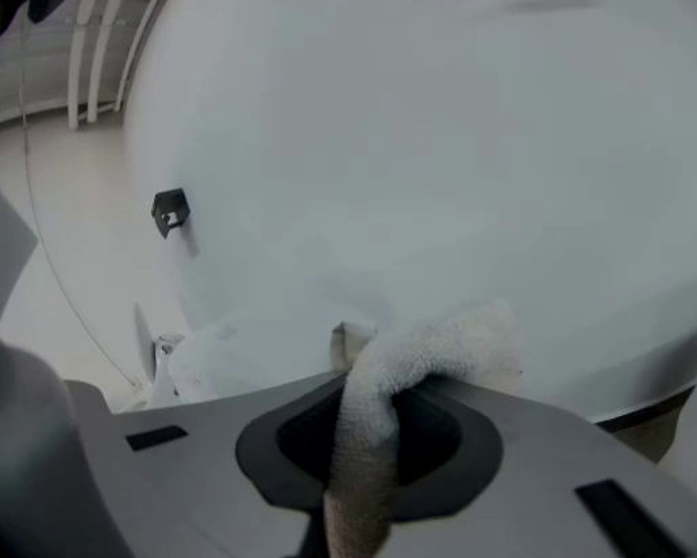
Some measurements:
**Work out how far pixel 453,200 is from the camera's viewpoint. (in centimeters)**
28.9 cm.

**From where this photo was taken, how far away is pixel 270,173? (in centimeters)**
44.0 cm.

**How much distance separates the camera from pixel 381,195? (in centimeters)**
34.4 cm.

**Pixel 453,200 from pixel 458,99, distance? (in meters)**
0.166 m.

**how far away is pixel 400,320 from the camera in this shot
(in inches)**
17.0 in.

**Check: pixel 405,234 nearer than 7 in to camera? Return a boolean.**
False

